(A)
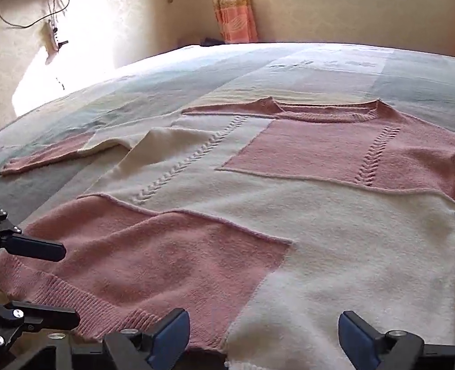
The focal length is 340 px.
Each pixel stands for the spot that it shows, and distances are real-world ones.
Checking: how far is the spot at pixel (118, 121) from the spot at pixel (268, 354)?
64.4 cm
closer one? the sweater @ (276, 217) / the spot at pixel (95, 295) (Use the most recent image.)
the spot at pixel (95, 295)
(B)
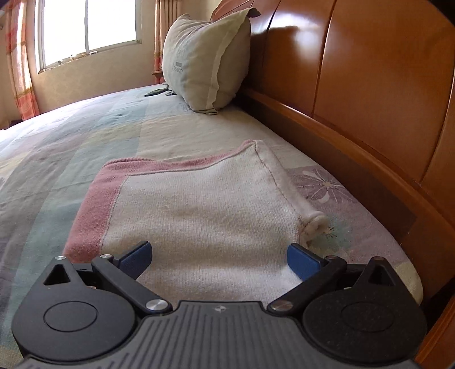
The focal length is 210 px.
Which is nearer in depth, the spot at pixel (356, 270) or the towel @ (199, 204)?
the spot at pixel (356, 270)
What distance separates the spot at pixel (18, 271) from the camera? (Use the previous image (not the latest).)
28.8 cm
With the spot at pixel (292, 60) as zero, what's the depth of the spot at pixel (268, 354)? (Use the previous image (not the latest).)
-83.3 cm
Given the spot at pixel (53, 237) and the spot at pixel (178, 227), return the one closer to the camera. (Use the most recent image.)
the spot at pixel (178, 227)
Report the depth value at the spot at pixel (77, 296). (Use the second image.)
5.3 cm
